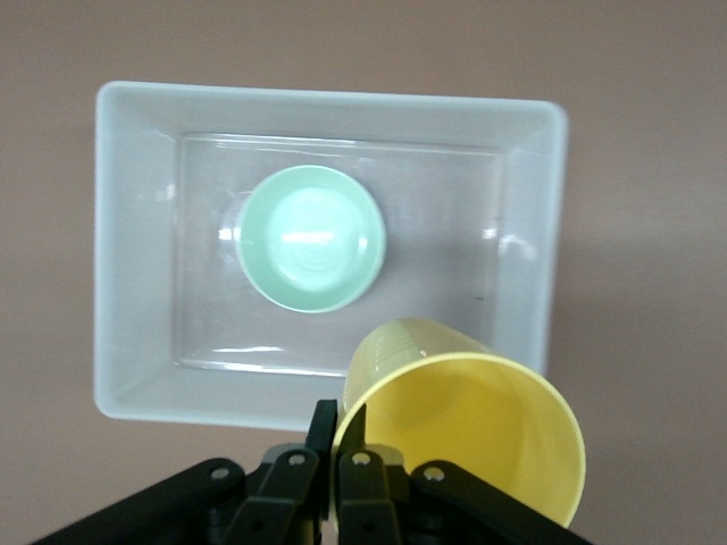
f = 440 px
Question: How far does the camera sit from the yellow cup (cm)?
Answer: 22

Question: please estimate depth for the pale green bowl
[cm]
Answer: 41

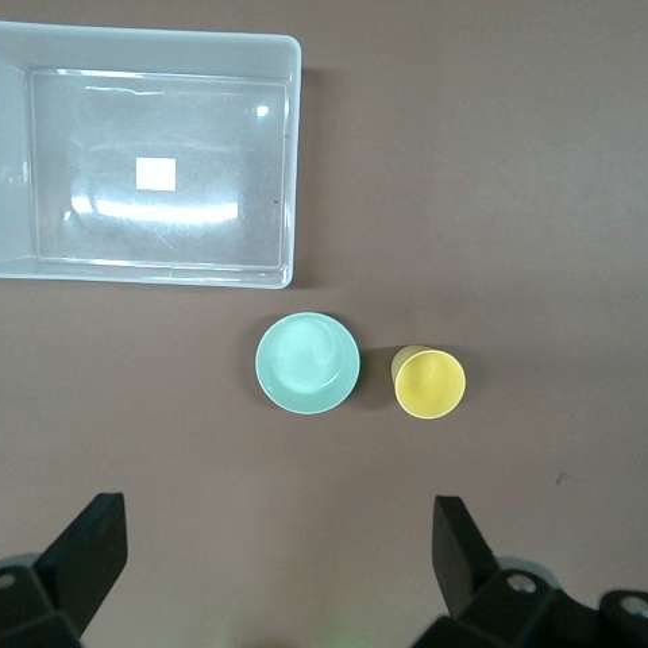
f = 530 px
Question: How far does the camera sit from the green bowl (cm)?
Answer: 64

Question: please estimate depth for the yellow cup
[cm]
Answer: 60

